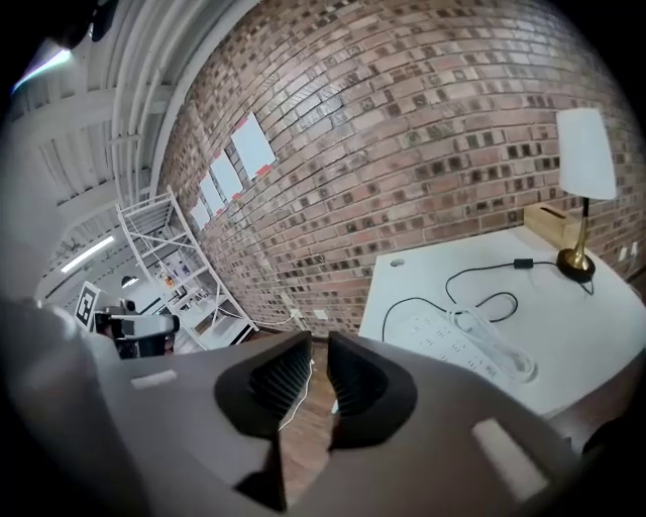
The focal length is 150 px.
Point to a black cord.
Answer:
(486, 269)

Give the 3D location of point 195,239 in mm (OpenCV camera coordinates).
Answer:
(-1331, -184, 1348)

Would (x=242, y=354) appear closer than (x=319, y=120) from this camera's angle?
Yes

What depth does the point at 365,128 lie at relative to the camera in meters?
0.445

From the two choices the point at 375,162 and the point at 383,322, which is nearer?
the point at 383,322

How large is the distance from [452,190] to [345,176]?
41.0 cm

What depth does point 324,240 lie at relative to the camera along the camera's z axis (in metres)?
0.757

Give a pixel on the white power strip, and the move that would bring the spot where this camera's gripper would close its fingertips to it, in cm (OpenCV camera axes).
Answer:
[444,328], offset (27.1, 10.0, 14.9)

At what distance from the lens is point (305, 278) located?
3.115 ft

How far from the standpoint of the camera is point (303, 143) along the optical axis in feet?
1.834

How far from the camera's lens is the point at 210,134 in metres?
0.696

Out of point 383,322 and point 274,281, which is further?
point 274,281

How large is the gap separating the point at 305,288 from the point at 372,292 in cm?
59.4

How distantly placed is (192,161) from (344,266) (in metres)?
1.394

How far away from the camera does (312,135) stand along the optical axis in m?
0.528

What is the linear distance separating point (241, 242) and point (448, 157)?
125.2 centimetres

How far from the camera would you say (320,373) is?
102.4 cm

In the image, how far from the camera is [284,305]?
122.4 centimetres

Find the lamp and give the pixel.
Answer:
(584,173)

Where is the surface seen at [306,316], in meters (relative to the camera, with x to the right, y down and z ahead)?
(-0.116, 0.475, 1.170)
